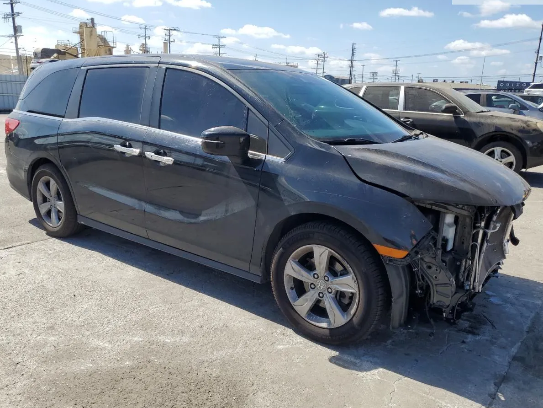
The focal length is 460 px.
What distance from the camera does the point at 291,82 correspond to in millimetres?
3856

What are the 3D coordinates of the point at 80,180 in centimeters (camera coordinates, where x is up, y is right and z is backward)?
(22, -183, -440)

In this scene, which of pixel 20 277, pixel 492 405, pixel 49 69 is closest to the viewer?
pixel 492 405

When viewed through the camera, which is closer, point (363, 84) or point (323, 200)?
point (323, 200)

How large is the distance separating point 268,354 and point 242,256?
0.73 m

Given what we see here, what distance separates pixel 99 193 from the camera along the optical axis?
4.24 meters

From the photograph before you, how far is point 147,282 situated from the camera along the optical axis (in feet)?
13.0

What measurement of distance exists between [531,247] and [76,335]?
464 centimetres

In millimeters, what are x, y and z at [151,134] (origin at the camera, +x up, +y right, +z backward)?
(568, -976, -3762)

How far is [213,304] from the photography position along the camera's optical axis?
362 centimetres

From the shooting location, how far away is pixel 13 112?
522 centimetres

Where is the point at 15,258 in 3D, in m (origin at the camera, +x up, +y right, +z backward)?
(-0.51, -2.43, -4.37)

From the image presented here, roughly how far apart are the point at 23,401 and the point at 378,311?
2062 millimetres

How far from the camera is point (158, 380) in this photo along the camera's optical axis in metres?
2.70

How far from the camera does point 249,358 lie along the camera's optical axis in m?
2.93

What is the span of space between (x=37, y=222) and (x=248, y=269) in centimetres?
335

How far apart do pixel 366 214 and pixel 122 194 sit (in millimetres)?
2273

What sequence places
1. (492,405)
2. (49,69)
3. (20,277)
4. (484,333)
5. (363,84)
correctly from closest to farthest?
(492,405)
(484,333)
(20,277)
(49,69)
(363,84)

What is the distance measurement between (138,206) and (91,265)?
83 cm

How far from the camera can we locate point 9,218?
5558mm

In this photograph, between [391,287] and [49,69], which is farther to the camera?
[49,69]

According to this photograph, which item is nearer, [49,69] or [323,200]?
[323,200]

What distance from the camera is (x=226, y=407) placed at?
250 centimetres
